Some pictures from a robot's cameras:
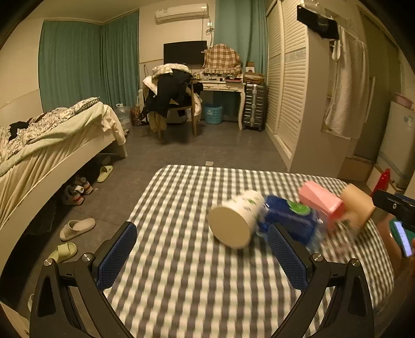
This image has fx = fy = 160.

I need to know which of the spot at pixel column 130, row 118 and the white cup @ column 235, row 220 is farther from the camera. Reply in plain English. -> Of the spot at pixel column 130, row 118 and the white cup @ column 235, row 220, the one farther from the camera is the spot at pixel column 130, row 118.
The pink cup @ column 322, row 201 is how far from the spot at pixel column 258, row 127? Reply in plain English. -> Straight-line distance, the spot at pixel column 258, row 127 to the pink cup @ column 322, row 201: 7.3 feet.
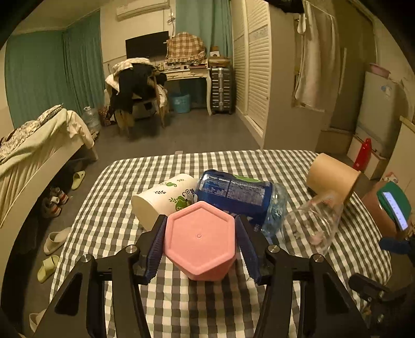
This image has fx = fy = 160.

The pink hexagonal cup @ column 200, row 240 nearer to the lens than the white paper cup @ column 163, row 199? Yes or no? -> yes
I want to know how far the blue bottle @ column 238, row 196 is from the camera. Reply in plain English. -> As far as I can tell, the blue bottle @ column 238, row 196 is 0.5 feet from the camera.
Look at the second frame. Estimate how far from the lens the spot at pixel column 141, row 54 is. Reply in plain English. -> Relative to the camera, the spot at pixel column 141, row 54 sits at a depth of 6.1 feet.
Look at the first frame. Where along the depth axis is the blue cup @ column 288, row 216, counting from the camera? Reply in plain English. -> In camera coordinates, the blue cup @ column 288, row 216 has a depth of 0.6 feet.
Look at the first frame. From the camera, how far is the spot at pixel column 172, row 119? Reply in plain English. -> Looking through the camera, the spot at pixel column 172, row 119 is about 7.7 feet away.
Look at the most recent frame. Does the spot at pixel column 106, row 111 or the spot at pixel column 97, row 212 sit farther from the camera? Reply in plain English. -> As for the spot at pixel column 106, row 111 and the spot at pixel column 97, row 212, the farther away is the spot at pixel column 106, row 111.
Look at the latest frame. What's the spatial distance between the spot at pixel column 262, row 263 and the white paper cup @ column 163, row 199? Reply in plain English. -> The distance from the spot at pixel column 262, row 263 to the white paper cup @ column 163, row 199 is 0.4 feet.
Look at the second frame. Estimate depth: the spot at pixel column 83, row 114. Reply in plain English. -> The distance from the camera to the spot at pixel column 83, row 114 comes out to 6.2 feet.
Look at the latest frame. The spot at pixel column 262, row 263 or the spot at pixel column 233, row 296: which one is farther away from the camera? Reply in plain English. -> Between the spot at pixel column 262, row 263 and the spot at pixel column 233, row 296, the object deeper in the scene is the spot at pixel column 233, row 296.
